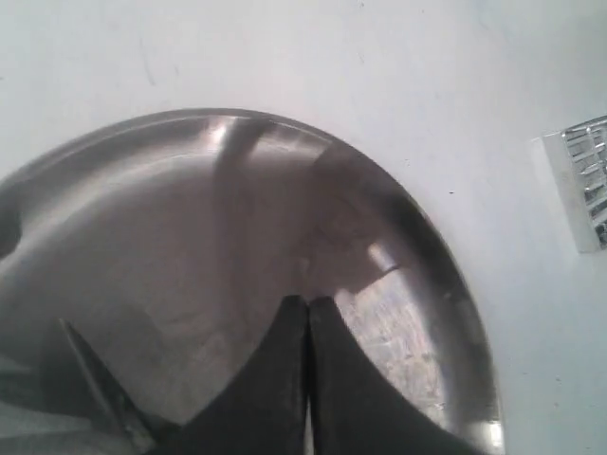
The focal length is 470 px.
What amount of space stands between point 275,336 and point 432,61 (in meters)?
0.26

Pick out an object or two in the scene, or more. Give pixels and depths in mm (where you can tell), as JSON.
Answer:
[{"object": "holder", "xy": [588, 181], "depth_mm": 392}, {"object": "plate", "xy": [191, 218]}]

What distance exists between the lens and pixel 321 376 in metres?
0.08

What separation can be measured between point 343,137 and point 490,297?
0.14m

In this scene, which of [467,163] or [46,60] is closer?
[46,60]

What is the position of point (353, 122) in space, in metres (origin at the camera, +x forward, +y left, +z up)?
(0.244, -0.027, 0.044)

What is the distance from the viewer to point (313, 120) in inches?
8.85

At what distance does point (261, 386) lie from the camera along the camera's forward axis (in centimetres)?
7.7

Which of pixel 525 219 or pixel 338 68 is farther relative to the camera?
pixel 525 219

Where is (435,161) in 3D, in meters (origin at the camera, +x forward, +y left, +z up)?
(0.287, -0.082, 0.028)

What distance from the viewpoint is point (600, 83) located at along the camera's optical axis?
522 millimetres

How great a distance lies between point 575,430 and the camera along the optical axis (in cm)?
32.5

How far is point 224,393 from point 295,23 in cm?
19.8

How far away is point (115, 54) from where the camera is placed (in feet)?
0.55

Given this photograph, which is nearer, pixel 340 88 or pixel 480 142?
pixel 340 88

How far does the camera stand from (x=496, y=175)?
0.33m

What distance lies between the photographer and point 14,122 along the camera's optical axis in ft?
0.47

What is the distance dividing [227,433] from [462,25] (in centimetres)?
34.9
